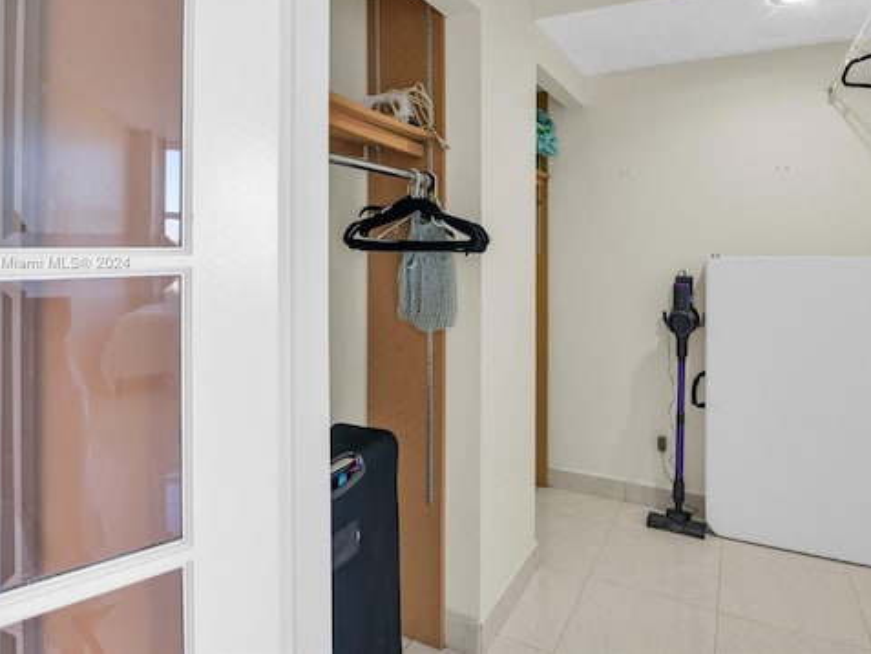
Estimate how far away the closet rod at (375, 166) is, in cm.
152.7
